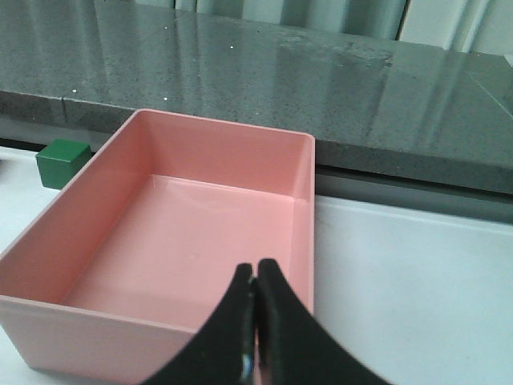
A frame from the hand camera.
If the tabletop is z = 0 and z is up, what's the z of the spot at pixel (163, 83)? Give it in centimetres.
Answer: approx. 9.5 cm
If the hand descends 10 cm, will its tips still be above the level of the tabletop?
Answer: yes
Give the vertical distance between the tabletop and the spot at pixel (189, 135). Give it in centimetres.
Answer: approx. 7.8 cm
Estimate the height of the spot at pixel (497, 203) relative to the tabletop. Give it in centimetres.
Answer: approx. 3.2 cm
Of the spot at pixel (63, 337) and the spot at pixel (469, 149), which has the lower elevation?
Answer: the spot at pixel (63, 337)
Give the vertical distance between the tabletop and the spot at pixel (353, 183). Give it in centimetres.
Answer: approx. 2.7 cm
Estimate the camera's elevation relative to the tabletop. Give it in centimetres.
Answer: approx. 34.0 cm
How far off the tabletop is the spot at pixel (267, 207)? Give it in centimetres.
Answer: approx. 0.0 cm
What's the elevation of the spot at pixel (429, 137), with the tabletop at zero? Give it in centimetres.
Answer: approx. 9.5 cm
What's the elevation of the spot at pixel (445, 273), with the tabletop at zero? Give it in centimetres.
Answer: approx. 0.0 cm
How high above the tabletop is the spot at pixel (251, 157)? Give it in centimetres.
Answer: approx. 5.9 cm
